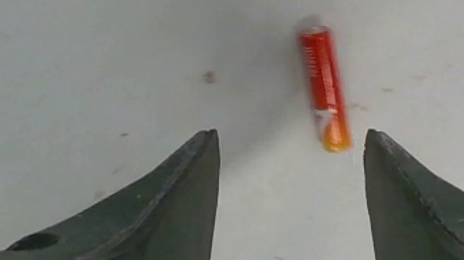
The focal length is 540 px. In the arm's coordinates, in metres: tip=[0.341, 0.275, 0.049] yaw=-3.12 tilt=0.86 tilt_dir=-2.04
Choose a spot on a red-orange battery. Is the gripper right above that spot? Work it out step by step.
Red-orange battery: at (318, 43)
Where the gripper would land: (250, 122)
Gap right in the image ≈ 0.023 m
Gap up in the image ≈ 0.025 m
Image right, in the arm's axes = (cos(yaw), sin(yaw)) = (cos(-3.12), sin(-3.12)) = (-1.000, -0.022)
Image up, in the arm's axes = (-sin(yaw), cos(yaw)) = (0.022, -1.000)
Move = gap right * image right + gap up * image up = 0.023 * (-1.000, -0.022) + 0.025 * (0.022, -1.000) = (-0.022, -0.026) m
Goal = tip + move = (0.341, 0.275) + (-0.022, -0.026) = (0.319, 0.249) m
Length of the move = sqrt((-0.022)^2 + (-0.026)^2) = 0.034 m
Lined up (within 0.02 m)? 0.034 >= 0.02, so no
